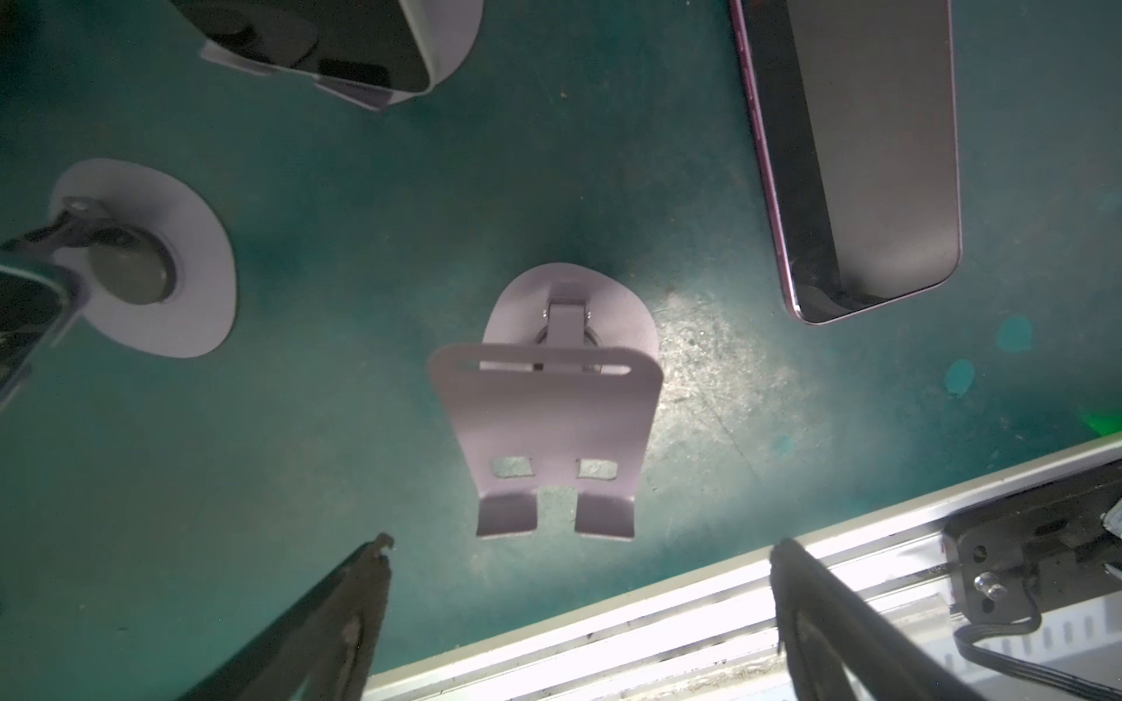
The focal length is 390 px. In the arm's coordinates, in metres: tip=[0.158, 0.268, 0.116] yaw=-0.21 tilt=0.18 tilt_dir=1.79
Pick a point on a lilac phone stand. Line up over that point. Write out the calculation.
Lilac phone stand: pixel (547, 425)
Where the gripper would land: (585, 465)
Error right in the image ~ -0.011 m
Error up in the image ~ 0.021 m
Image right, in the arm's axes = (cos(yaw), sin(yaw)) = (cos(-0.21), sin(-0.21)) = (0.978, -0.208)
Image up, in the arm's axes = (-sin(yaw), cos(yaw)) = (0.208, 0.978)
Move = error right * image right + error up * image up = -0.011 * (0.978, -0.208) + 0.021 * (0.208, 0.978) = (-0.006, 0.023) m
Target = tip + move = (0.158, 0.268) + (-0.006, 0.023) = (0.152, 0.291) m
Distance to move = sqrt((-0.006)**2 + 0.023**2) = 0.024 m
Lined up to begin with (within 0.02 m)? 0.024 >= 0.02, so no
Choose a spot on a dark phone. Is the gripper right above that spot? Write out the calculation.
Dark phone: pixel (862, 152)
Where the gripper would land: (585, 465)
Error right in the image ~ 0.107 m
Error up in the image ~ 0.095 m
Image right, in the arm's axes = (cos(yaw), sin(yaw)) = (cos(-0.21), sin(-0.21)) = (0.978, -0.208)
Image up, in the arm's axes = (-sin(yaw), cos(yaw)) = (0.208, 0.978)
Move = error right * image right + error up * image up = 0.107 * (0.978, -0.208) + 0.095 * (0.208, 0.978) = (0.124, 0.071) m
Target = tip + move = (0.158, 0.268) + (0.124, 0.071) = (0.282, 0.339) m
Distance to move = sqrt(0.124**2 + 0.071**2) = 0.143 m
Lined up (within 0.02 m)? 0.143 >= 0.02, so no
